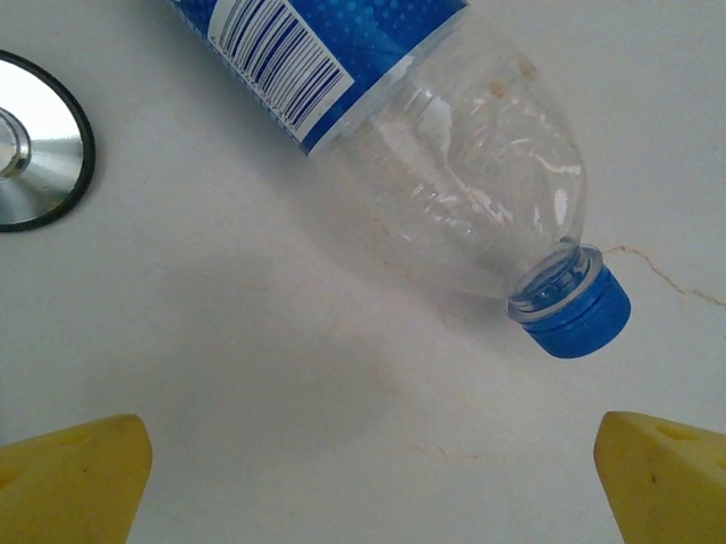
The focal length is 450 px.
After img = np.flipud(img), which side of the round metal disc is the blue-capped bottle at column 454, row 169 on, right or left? Right.
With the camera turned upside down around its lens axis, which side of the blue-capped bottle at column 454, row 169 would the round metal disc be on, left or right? Right.
